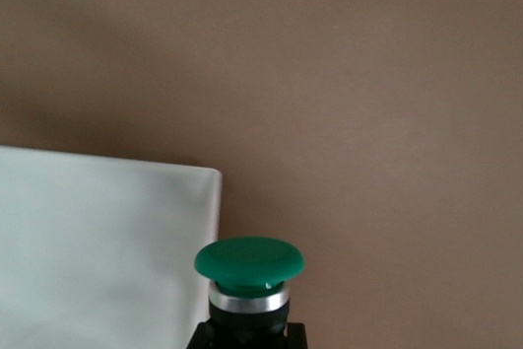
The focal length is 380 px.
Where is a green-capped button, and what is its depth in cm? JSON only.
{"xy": [250, 266], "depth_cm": 13.5}
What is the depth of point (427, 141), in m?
0.373
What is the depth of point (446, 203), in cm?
38.3
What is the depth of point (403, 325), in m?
0.409
